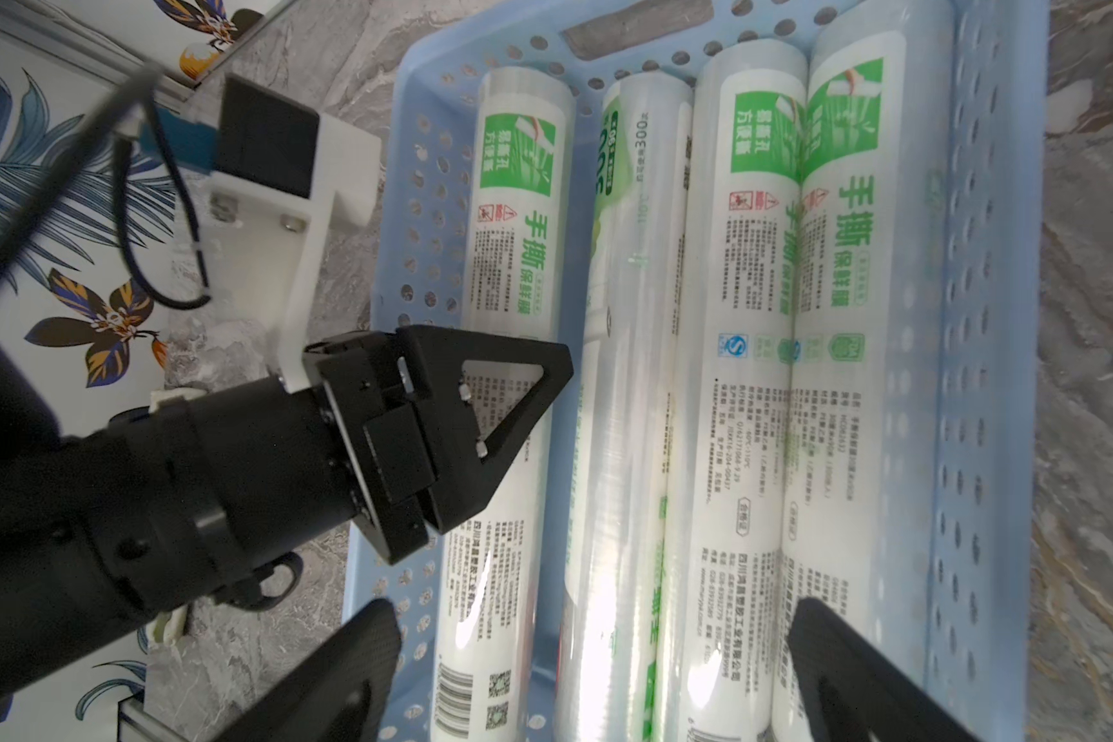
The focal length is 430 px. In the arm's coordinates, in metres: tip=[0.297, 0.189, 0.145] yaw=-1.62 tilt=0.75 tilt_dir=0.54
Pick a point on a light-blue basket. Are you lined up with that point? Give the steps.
Light-blue basket: pixel (963, 637)
Going straight down, the gripper lands at: (702, 545)
Error right in the image ≈ 0.077 m
Error up in the image ≈ -0.011 m
Image right, in the arm's axes = (cos(yaw), sin(yaw)) = (cos(-1.62), sin(-1.62)) = (-0.049, -0.999)
Image up, in the arm's axes = (-sin(yaw), cos(yaw)) = (0.999, -0.049)
Move = error right × image right + error up × image up = 0.077 × (-0.049, -0.999) + (-0.011) × (0.999, -0.049) = (-0.015, -0.076) m
Goal = tip + move = (0.297, 0.189) + (-0.015, -0.076) = (0.282, 0.113) m
Distance to move = √((-0.015)² + (-0.076)²) = 0.077 m
Lined up (within 0.02 m)? 0.077 ≥ 0.02, so no
